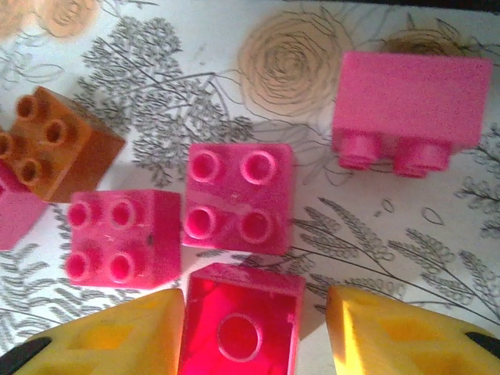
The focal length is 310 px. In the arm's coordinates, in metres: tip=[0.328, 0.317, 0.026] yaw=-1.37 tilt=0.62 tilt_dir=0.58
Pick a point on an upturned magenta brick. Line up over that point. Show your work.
Upturned magenta brick: pixel (238, 329)
Going straight down, the gripper lands at: (256, 303)
Error right in the picture ~ -0.002 m
Error up in the picture ~ -0.004 m
Picture right, in the arm's axes = (cos(yaw), sin(yaw)) = (cos(-1.37), sin(-1.37)) = (0.199, -0.980)
Picture up, in the arm's axes = (-sin(yaw), cos(yaw)) = (0.980, 0.199)
Move = error right * picture right + error up * picture up = -0.002 * (0.199, -0.980) + (-0.004) * (0.980, 0.199) = (-0.004, 0.001) m
New position = tip + move = (0.328, 0.317) + (-0.004, 0.001) = (0.324, 0.318) m
Distance to move = sqrt((-0.004)**2 + 0.001**2) = 0.004 m
Already lined up (within 0.02 m)? 0.004 < 0.02, so yes
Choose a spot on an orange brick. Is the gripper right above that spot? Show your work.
Orange brick: pixel (51, 152)
Going straight down, the gripper lands at: (256, 303)
Error right in the picture ~ -0.070 m
Error up in the picture ~ 0.050 m
Picture right, in the arm's axes = (cos(yaw), sin(yaw)) = (cos(-1.37), sin(-1.37)) = (0.199, -0.980)
Picture up, in the arm's axes = (-sin(yaw), cos(yaw)) = (0.980, 0.199)
Move = error right * picture right + error up * picture up = -0.070 * (0.199, -0.980) + 0.050 * (0.980, 0.199) = (0.035, 0.079) m
New position = tip + move = (0.328, 0.317) + (0.035, 0.079) = (0.363, 0.396) m
Distance to move = sqrt(0.035**2 + 0.079**2) = 0.086 m
Lined up (within 0.02 m)? 0.086 >= 0.02, so no
